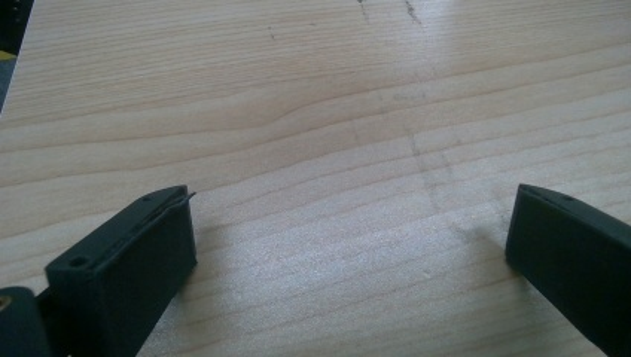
Query: Estimate how far from the lens point 299,286 is. Roughly is fine.
Result: 101 millimetres
Query: depth from camera for point 55,131
Roughly is fine.
Result: 123 millimetres
Query: What depth would a depth sensor at the camera report for point 5,133? Roughly is fine.
Result: 124 millimetres
Query: Distance of point 606,24 from the lens? Roughly is fine.
Result: 146 millimetres
Query: Point 468,200 is less than 200 millimetres from camera, true?
Result: yes
Query: Range to point 212,255? Roughly is fine.
Result: 105 millimetres
